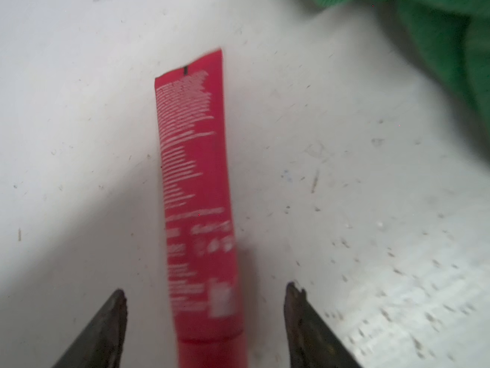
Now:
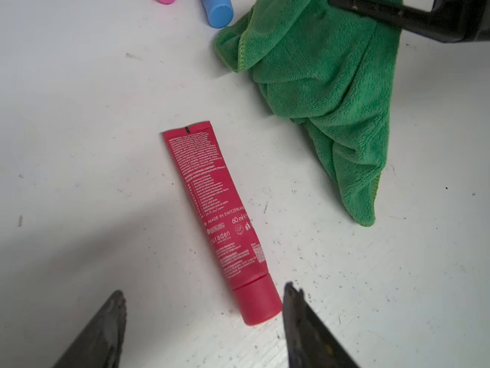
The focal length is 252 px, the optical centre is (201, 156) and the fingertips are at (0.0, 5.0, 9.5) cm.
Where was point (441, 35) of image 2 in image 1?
out of view
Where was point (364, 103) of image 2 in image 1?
out of view
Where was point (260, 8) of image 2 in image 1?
out of view
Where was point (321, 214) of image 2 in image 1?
[449, 179]
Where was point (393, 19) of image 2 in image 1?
out of view
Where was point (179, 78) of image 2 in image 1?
out of view
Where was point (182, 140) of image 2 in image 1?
[169, 88]
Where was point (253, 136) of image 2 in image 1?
[286, 56]
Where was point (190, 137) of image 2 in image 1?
[181, 82]
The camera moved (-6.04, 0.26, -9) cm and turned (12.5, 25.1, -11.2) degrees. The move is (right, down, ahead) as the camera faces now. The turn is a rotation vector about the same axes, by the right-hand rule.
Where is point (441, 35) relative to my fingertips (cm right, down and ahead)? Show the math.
Match in image 1: out of view, so can't triangulate
Depth ≈ 13.8 cm
Right of the camera ≈ 13.2 cm
Down from the camera ≈ -6.3 cm
From the fingertips = (right, down, depth) − fingertips = (13.2, -6.3, 13.8) − (0.0, 5.0, 9.5) = (13.2, -11.3, 4.3) cm
Between the fingers? no
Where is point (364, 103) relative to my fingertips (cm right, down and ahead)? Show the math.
Match in image 1: out of view, so can't triangulate
Depth ≈ 17.5 cm
Right of the camera ≈ 11.3 cm
Down from the camera ≈ -3.5 cm
From the fingertips = (right, down, depth) − fingertips = (11.3, -3.5, 17.5) − (0.0, 5.0, 9.5) = (11.3, -8.5, 8.0) cm
Between the fingers? no
